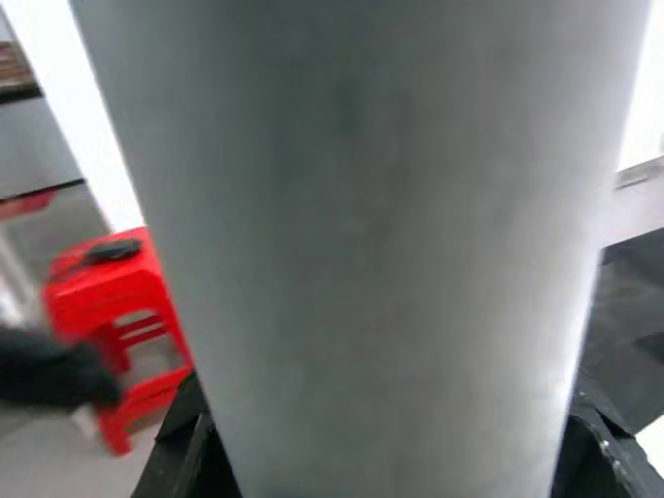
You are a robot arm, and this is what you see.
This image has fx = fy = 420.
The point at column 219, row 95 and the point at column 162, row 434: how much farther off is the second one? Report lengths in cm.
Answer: 2.3
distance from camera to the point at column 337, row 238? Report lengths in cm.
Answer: 4.4
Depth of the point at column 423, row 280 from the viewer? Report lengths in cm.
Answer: 4.5
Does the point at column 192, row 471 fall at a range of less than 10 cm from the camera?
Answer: yes
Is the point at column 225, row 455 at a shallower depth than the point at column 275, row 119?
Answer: no
